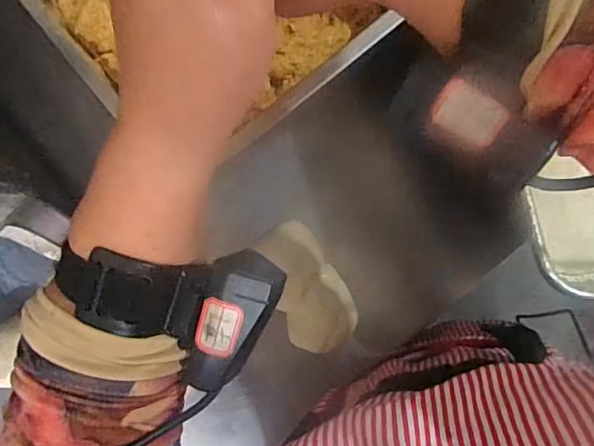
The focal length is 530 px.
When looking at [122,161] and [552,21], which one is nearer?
[552,21]

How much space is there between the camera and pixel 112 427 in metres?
0.244

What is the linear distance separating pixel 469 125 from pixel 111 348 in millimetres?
184

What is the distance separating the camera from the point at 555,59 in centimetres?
20.1

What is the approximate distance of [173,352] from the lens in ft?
0.834

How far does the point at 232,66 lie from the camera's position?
0.224m

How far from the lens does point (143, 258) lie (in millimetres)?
234

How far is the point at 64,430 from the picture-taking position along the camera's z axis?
236 mm

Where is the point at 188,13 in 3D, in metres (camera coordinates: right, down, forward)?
(-0.041, -0.077, 0.210)

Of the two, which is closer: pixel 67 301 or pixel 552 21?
pixel 552 21

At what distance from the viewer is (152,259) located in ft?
0.774

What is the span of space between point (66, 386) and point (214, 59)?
0.519ft

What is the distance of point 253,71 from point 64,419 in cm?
17.8

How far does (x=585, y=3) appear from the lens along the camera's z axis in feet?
0.629

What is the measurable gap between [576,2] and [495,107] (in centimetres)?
4.3

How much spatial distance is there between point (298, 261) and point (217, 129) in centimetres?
27.5

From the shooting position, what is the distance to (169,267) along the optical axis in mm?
243

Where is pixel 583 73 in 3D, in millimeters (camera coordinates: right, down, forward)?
(104, -53, 197)

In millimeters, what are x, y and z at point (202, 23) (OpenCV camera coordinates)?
(-36, -74, 213)

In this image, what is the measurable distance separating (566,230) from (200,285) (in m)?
0.280
